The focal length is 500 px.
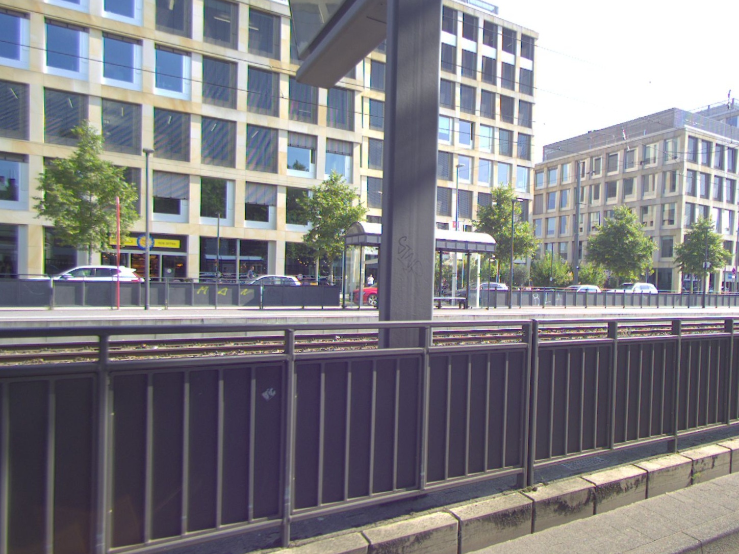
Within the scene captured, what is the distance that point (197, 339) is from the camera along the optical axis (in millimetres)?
11536

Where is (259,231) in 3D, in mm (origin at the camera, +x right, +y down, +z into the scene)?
(-7380, -2984, 35165)

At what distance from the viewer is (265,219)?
35.7 m

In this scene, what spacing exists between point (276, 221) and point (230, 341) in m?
26.1

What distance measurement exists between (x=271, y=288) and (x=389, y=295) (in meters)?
15.3

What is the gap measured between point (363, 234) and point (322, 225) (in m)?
13.1

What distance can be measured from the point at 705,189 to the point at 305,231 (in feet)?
171

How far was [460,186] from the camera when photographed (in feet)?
182

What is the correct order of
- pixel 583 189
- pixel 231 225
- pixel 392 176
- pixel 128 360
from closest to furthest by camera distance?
pixel 392 176 → pixel 128 360 → pixel 231 225 → pixel 583 189

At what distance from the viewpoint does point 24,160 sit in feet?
98.8

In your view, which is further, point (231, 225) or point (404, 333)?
point (231, 225)

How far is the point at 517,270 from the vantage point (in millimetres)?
48098

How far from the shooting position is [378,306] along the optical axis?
2.57 metres

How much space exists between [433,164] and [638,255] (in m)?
43.9

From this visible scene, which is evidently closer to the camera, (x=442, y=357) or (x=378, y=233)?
(x=378, y=233)

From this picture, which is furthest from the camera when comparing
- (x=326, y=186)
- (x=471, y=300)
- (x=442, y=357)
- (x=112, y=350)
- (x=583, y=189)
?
(x=583, y=189)

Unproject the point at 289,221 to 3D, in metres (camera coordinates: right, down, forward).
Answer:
(-5.58, -3.77, 36.40)

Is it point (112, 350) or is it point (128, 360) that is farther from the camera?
point (112, 350)

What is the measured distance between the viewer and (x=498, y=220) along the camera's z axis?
34.7 m

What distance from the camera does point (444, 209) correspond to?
54.5 metres

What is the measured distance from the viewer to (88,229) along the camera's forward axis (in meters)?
25.3

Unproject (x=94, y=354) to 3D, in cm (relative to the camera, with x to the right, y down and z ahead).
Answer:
(-479, 132, 932)

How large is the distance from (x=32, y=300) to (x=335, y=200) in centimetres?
1705
